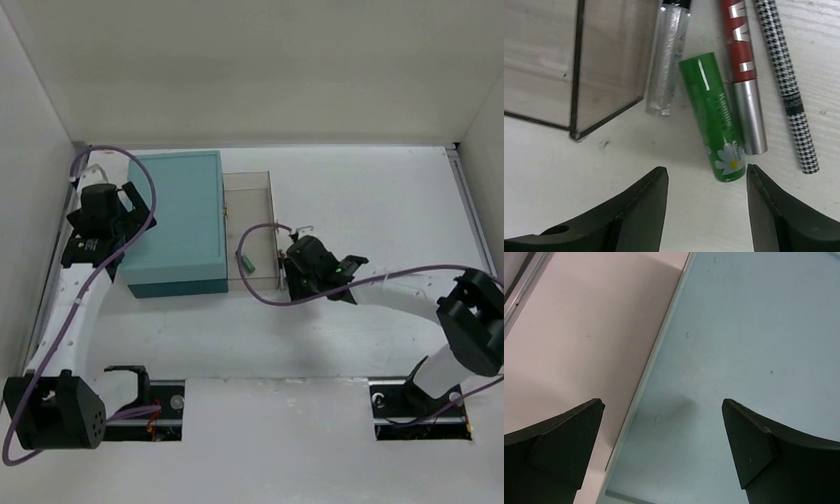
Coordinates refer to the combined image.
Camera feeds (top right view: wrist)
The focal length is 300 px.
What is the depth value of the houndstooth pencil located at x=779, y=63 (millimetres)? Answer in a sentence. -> The houndstooth pencil located at x=779, y=63 has a depth from the camera of 149 mm.
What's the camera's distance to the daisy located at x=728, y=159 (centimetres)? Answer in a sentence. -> The camera sees the daisy located at x=728, y=159 at a depth of 15 cm.
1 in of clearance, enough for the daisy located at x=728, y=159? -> Yes.
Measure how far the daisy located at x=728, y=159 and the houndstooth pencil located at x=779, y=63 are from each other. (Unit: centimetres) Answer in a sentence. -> As the crow flies, the daisy located at x=728, y=159 to the houndstooth pencil located at x=779, y=63 is 5 cm.
